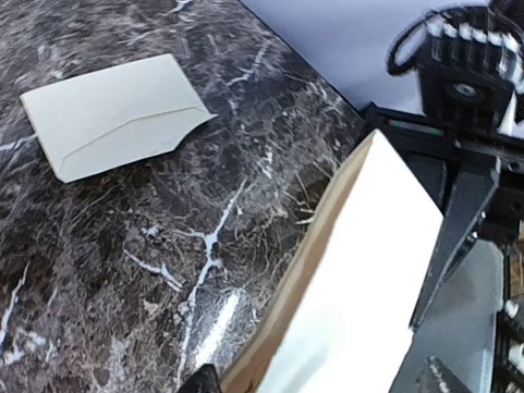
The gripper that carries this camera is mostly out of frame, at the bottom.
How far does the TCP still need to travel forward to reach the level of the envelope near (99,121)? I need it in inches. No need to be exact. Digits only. 12
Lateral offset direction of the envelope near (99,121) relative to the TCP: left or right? left
